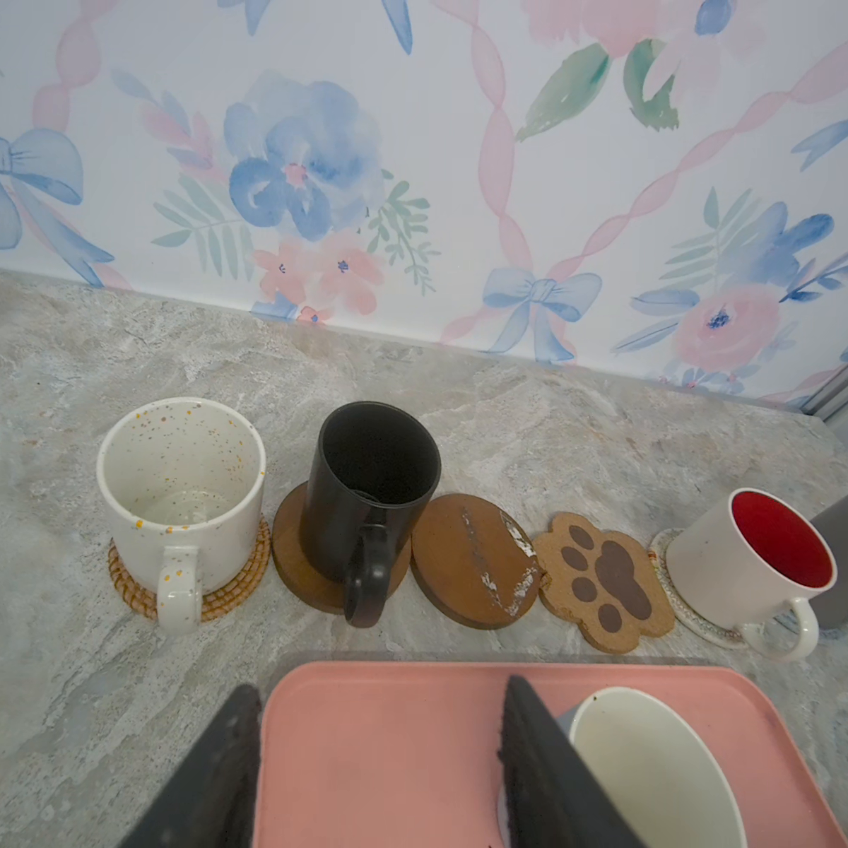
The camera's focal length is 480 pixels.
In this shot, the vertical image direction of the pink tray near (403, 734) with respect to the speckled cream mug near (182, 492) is down.
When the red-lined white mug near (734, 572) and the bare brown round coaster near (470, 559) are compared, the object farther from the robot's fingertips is the red-lined white mug.
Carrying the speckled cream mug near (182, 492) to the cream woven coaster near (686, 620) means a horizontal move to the right in the frame.
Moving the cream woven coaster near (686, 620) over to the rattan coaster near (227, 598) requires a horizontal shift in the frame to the left.
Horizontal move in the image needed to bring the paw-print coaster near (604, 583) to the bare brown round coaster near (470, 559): left.
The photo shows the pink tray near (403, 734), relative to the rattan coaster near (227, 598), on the right.
